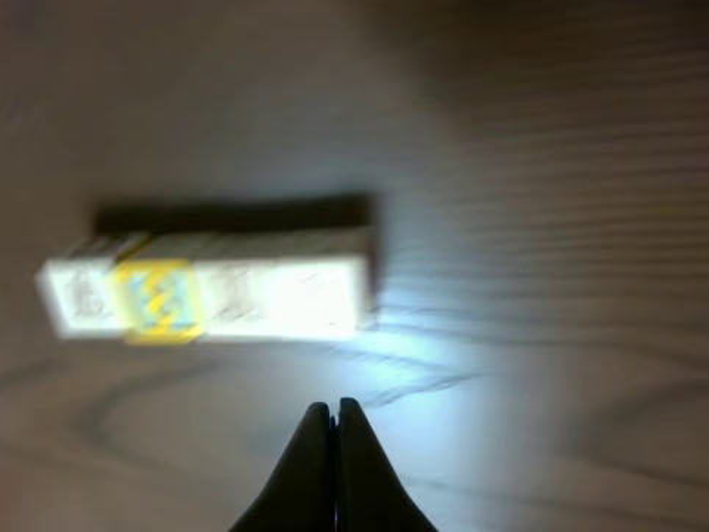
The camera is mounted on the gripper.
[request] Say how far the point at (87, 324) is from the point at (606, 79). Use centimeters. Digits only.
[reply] 19
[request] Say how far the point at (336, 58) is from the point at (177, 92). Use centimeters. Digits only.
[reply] 6
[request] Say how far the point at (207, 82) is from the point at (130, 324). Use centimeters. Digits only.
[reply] 9
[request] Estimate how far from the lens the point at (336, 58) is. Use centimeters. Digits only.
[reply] 16
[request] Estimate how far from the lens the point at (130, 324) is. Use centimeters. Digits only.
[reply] 17
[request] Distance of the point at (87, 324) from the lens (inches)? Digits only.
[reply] 7
